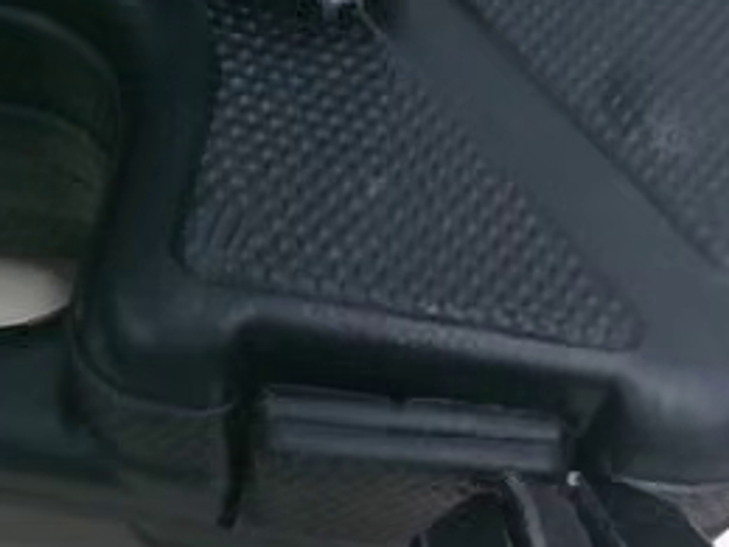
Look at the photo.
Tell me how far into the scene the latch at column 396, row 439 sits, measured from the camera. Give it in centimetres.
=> 9.1
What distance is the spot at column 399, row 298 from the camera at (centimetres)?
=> 9.0
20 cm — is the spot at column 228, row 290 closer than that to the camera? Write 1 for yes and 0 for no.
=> 1
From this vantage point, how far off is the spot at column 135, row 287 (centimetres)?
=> 9.0
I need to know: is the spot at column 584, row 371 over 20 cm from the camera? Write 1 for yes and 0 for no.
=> 0
